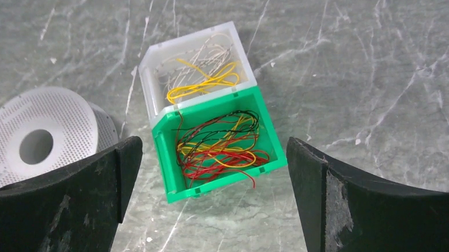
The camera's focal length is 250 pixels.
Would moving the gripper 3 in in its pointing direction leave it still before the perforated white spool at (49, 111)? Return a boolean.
true
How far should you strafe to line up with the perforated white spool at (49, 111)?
About 27.2 cm to the left, I think.
